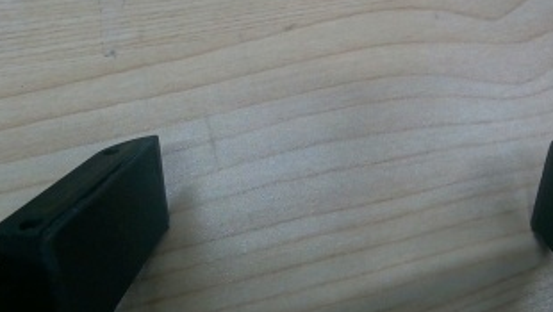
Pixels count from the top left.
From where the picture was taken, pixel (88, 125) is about 0.117 m away.
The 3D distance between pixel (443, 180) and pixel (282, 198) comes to 0.043 m.
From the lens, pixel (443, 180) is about 0.101 m away.
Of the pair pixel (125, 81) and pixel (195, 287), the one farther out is pixel (125, 81).
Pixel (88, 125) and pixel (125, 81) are 0.017 m apart.
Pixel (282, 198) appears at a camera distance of 0.103 m.
